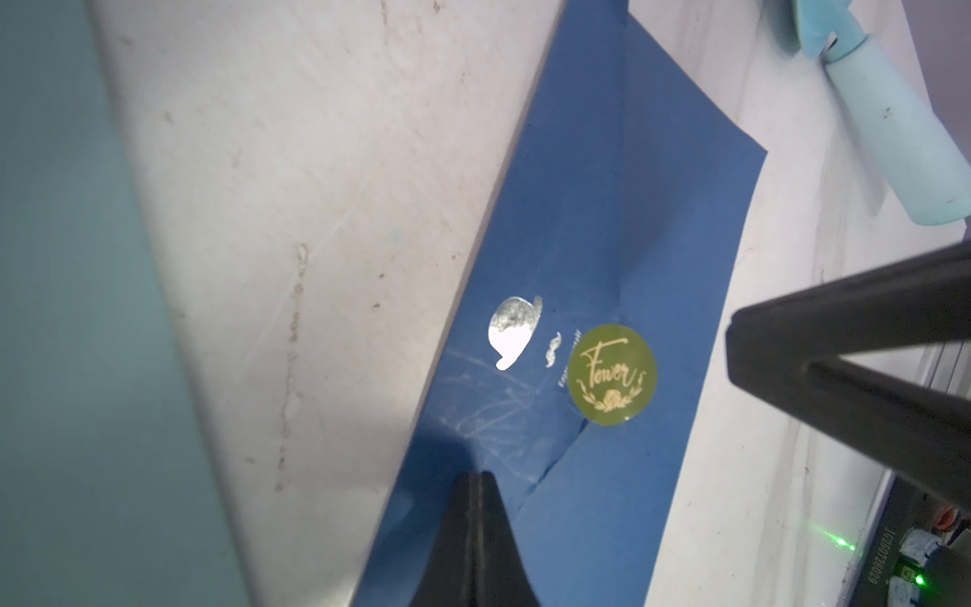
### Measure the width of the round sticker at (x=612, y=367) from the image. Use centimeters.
roughly 3.2 centimeters

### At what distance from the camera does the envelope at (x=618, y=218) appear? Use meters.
roughly 0.120 meters

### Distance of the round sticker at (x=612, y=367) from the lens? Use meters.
roughly 0.112 meters

